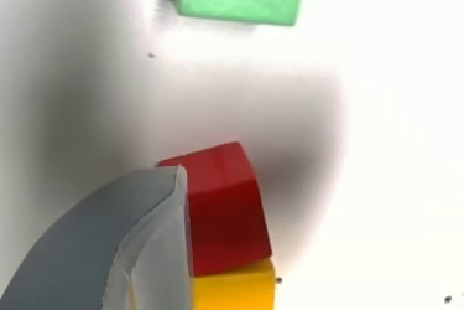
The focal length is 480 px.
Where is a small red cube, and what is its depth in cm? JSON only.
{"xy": [225, 206], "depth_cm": 19.5}
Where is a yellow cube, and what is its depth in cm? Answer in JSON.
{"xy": [234, 301], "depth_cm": 22.0}
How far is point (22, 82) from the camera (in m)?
0.203
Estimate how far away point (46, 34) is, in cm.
19.5
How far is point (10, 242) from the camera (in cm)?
24.2
